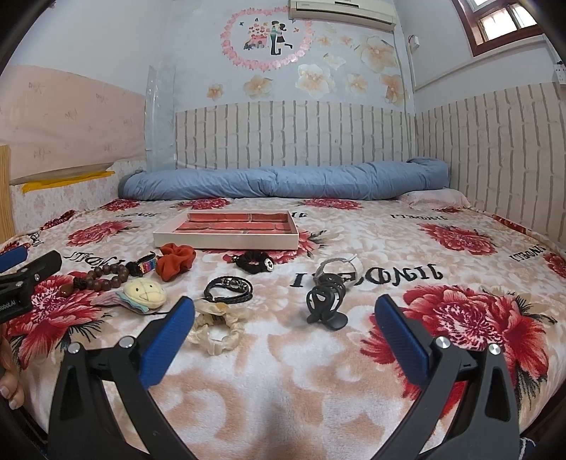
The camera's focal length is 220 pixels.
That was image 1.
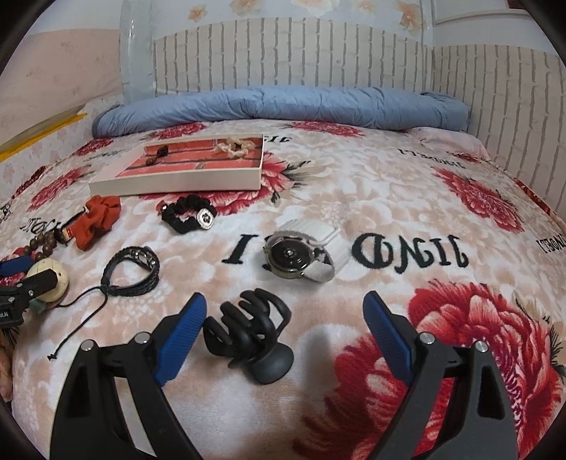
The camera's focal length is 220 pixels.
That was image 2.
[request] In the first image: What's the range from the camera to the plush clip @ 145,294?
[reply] 8.7 inches.
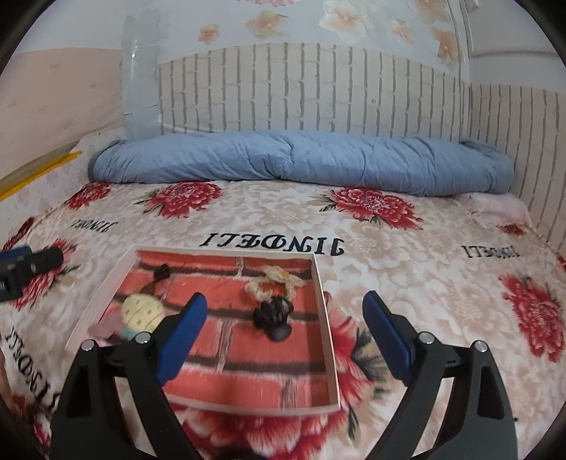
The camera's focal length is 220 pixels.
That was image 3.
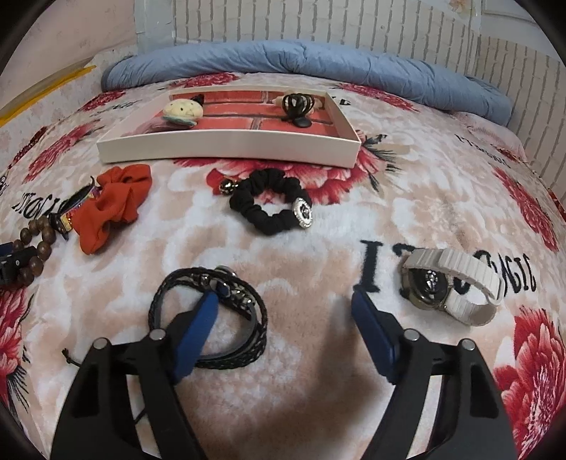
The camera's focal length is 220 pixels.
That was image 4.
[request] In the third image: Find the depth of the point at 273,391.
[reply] 7.3 inches.
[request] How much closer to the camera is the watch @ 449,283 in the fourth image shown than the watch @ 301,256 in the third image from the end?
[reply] 2.7 inches.
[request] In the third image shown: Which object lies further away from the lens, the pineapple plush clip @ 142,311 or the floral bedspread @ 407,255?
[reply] The floral bedspread.
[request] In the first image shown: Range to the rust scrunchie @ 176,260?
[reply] 12.4 inches.
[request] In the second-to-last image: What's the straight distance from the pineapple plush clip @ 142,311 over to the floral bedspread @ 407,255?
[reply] 17.9 inches.
